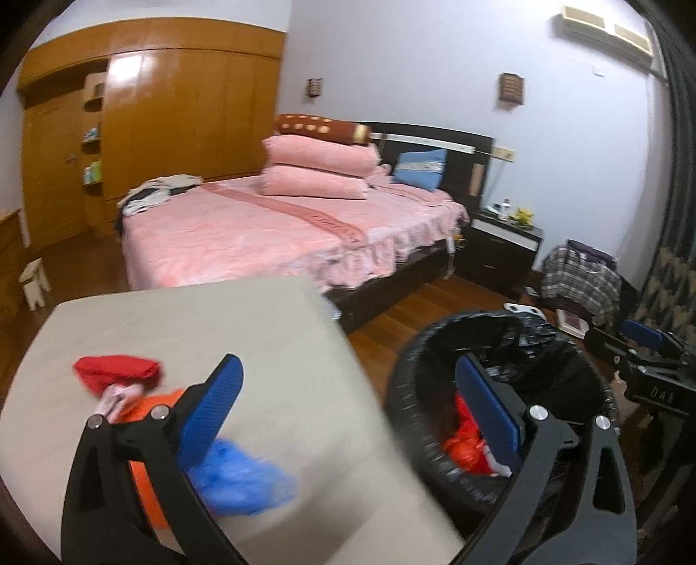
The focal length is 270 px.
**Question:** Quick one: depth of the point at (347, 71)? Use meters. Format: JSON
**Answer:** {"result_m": 2.18}

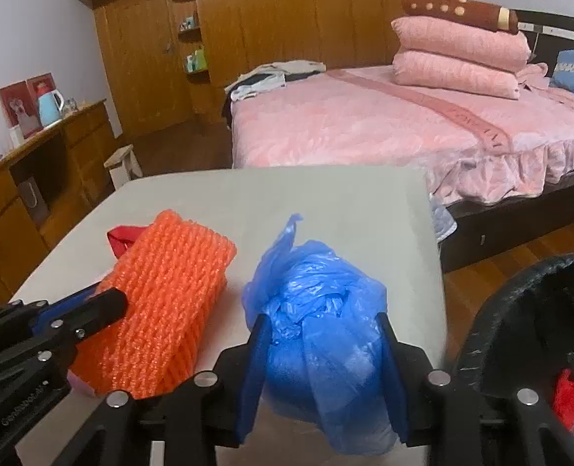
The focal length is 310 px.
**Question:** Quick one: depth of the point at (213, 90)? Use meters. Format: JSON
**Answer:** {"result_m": 2.98}

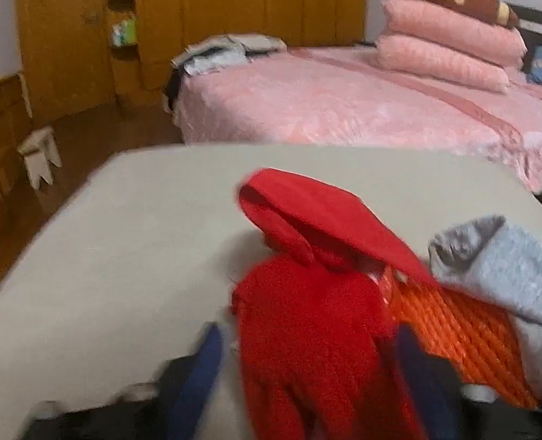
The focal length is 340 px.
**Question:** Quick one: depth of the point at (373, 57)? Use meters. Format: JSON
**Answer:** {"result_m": 1.58}

